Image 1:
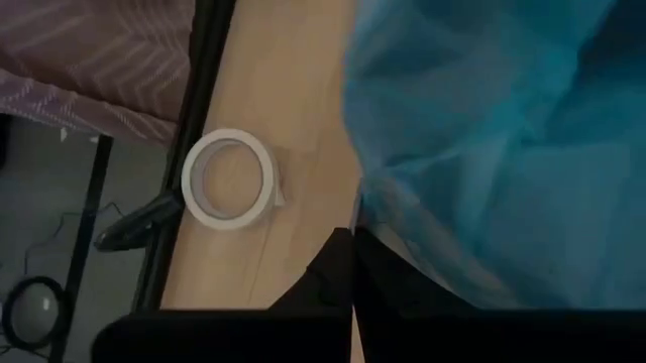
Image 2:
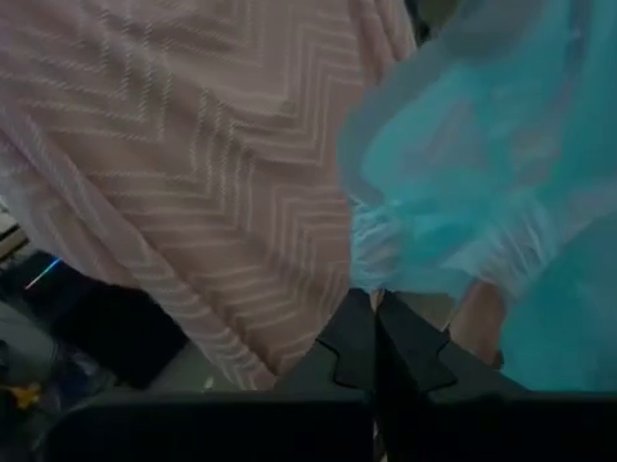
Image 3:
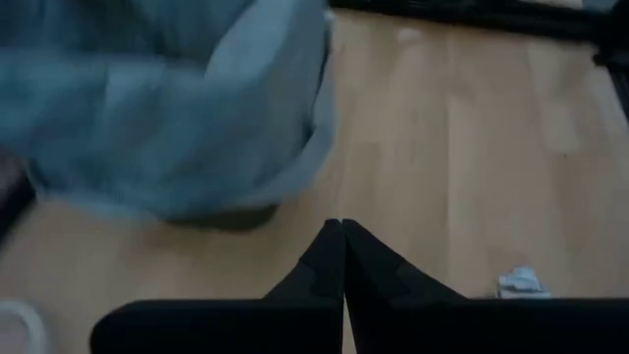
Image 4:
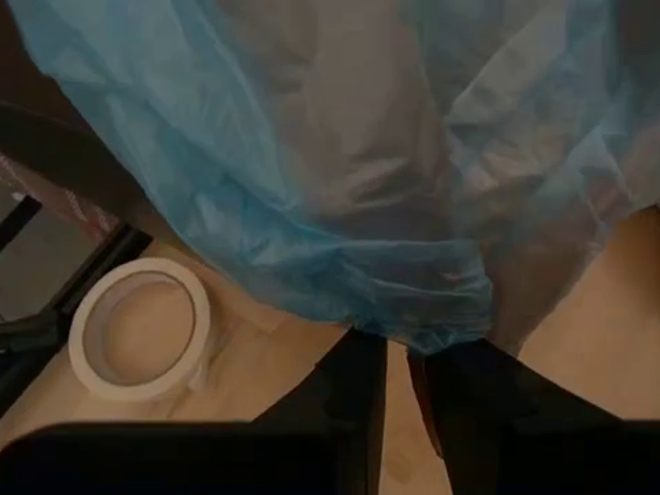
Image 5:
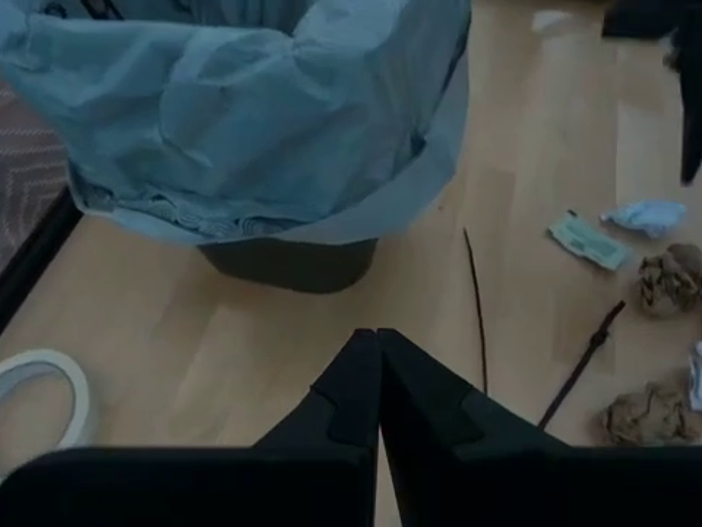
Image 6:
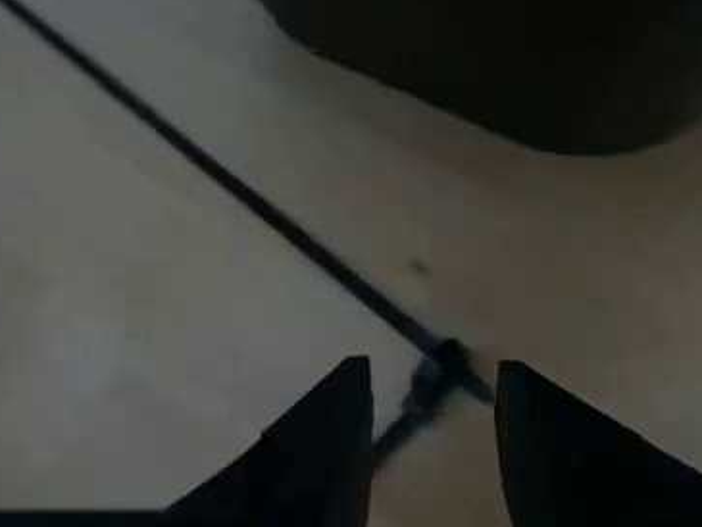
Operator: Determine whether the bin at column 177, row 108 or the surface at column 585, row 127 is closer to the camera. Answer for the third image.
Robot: bin at column 177, row 108
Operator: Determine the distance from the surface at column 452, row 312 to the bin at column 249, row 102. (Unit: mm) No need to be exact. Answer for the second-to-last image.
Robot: 243
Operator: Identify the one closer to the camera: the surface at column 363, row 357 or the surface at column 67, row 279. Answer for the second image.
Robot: surface at column 363, row 357
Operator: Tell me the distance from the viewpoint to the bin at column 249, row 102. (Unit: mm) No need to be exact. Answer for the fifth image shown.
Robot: 186
